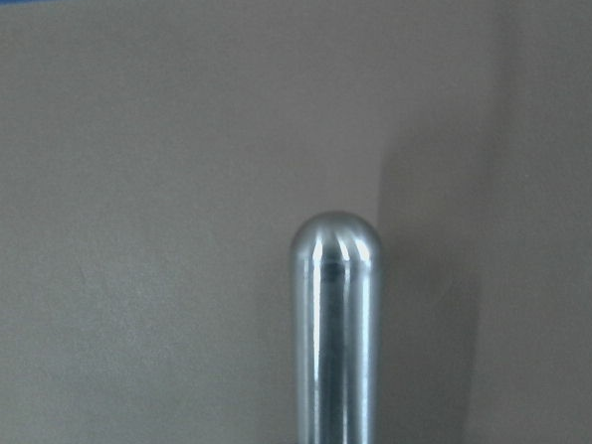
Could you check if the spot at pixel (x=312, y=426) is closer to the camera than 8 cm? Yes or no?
No.
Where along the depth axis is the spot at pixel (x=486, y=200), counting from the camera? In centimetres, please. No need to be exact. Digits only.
14
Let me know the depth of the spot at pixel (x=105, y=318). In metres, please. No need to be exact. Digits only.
0.19
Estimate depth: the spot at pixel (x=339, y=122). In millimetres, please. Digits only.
140
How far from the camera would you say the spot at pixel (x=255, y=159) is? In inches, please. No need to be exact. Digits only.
6
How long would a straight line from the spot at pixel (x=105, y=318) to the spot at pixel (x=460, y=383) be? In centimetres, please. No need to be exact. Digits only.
14
